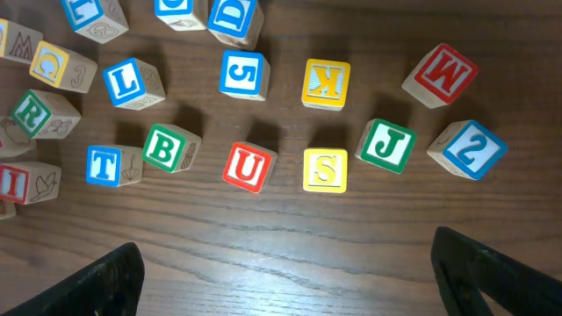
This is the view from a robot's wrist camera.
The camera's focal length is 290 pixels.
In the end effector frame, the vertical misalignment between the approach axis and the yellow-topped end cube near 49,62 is 4.6 centimetres up.
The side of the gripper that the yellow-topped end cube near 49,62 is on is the left.
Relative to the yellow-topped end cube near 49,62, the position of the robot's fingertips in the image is lower.
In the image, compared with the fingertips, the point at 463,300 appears lower.
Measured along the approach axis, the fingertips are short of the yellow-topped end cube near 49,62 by 16.4 centimetres.
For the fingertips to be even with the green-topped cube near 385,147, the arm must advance 10.6 centimetres.
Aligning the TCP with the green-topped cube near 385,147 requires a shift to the right.
